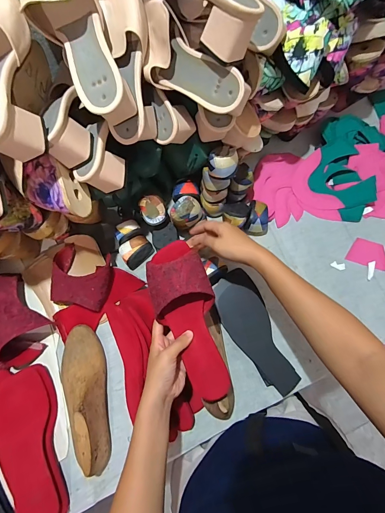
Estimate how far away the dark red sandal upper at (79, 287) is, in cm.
56.7
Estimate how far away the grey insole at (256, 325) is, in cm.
56.6
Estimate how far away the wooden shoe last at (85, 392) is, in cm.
51.3
